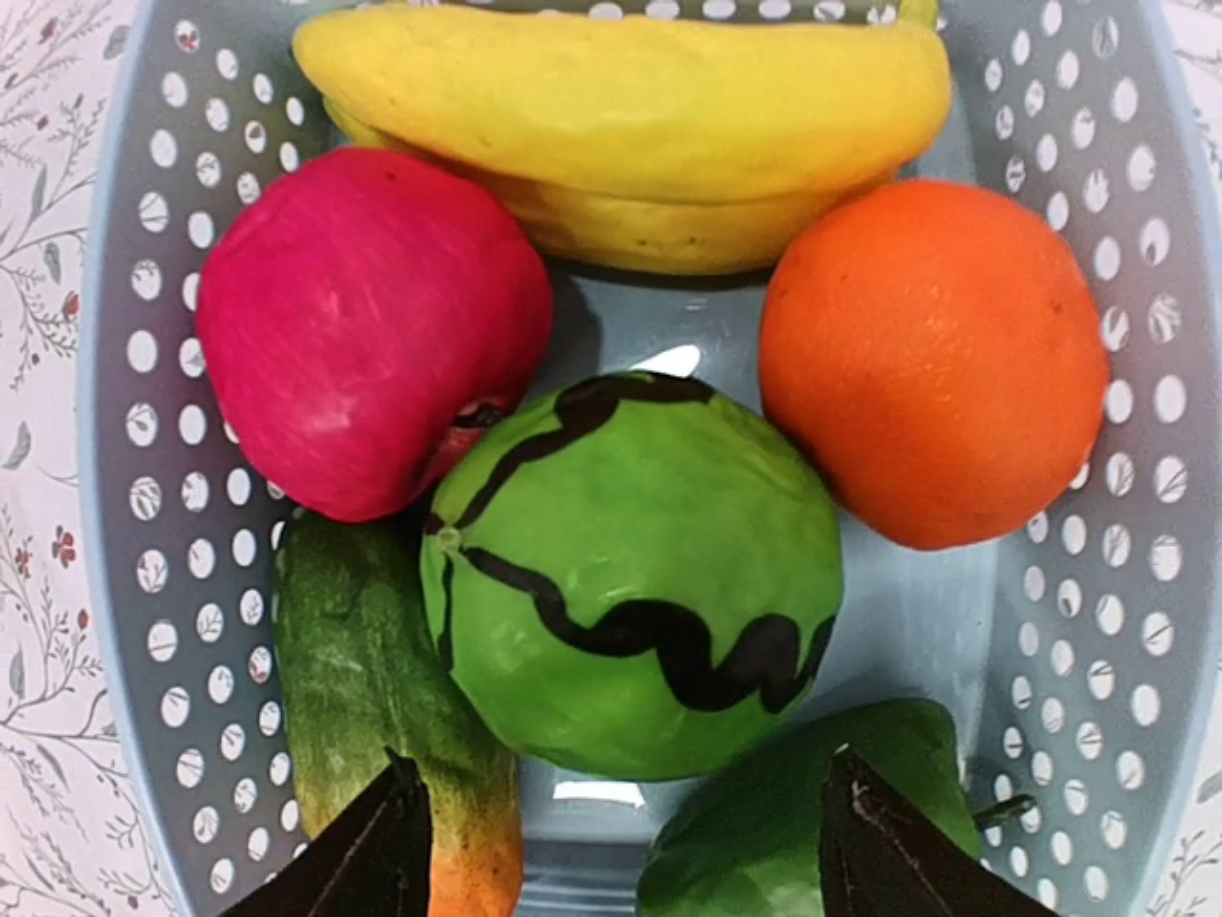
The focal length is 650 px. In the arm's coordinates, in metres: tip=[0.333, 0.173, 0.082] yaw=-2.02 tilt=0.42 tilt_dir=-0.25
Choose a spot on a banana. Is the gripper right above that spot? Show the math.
Banana: pixel (631, 104)
Where the gripper would land: (622, 788)
Offset right in the image ≈ 0.003 m
Offset up in the image ≈ 0.111 m
Image right, in the arm's axes = (cos(yaw), sin(yaw)) = (cos(-2.02), sin(-2.02)) = (-0.434, -0.901)
Image up, in the arm's axes = (-sin(yaw), cos(yaw)) = (0.901, -0.434)
Move = offset right × image right + offset up × image up = 0.003 × (-0.434, -0.901) + 0.111 × (0.901, -0.434) = (0.099, -0.051) m
Goal = tip + move = (0.333, 0.173) + (0.099, -0.051) = (0.432, 0.122) m
Length of the move = √(0.099² + (-0.051)²) = 0.111 m
Lined up (within 0.02 m)? 0.111 ≥ 0.02, so no
